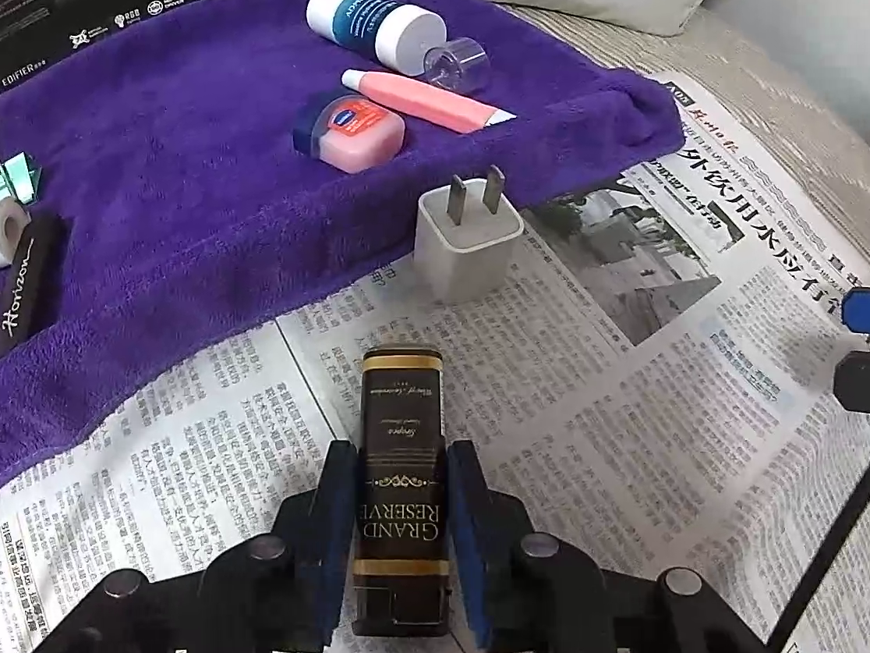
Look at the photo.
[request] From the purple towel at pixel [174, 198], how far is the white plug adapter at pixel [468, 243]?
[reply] Approximately 12.0 cm.
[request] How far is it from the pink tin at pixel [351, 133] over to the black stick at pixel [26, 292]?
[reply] 13.6 cm or so.
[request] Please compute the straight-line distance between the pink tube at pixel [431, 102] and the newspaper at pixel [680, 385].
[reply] The distance is about 14.8 cm.
